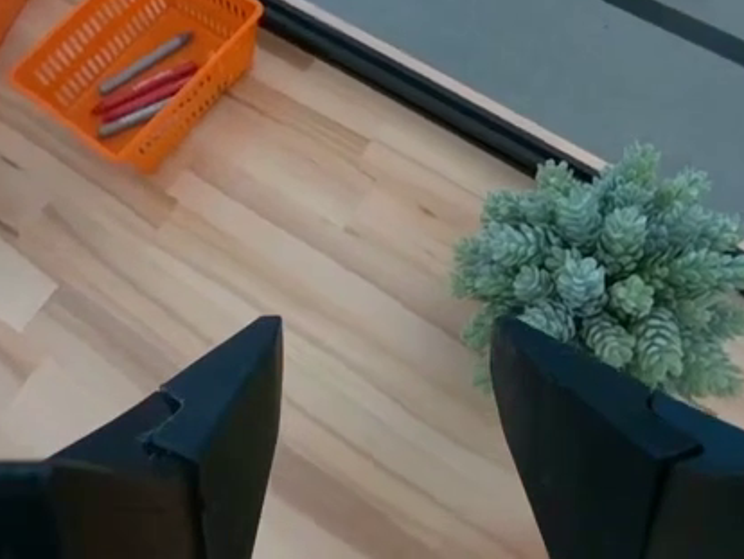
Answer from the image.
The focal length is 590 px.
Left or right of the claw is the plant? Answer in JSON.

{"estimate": "right"}

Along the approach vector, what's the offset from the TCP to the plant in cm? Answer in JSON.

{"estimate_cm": 15.1}

